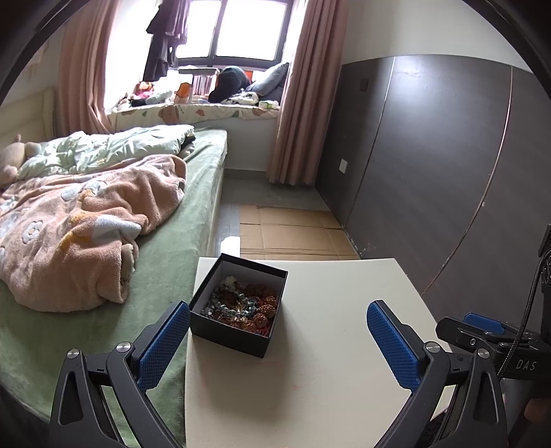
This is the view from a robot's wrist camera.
What is the depth separation between the white desk at (327, 345) and the point at (183, 203), the farther of the two?
(A) 111.0 cm
(B) 23.6 cm
(C) 51.2 cm
(D) 240.6 cm
B
What's the depth of the bed at (193, 221) in this frame?
(A) 47.0 cm
(B) 9.8 cm
(C) 21.4 cm
A
Need depth of the jewelry at (241, 305) from the camera.
(A) 28.4 cm
(B) 49.4 cm
A
How far away does the point at (277, 154) sit from the point where this was shot?
(A) 321.4 cm
(B) 155.1 cm
B
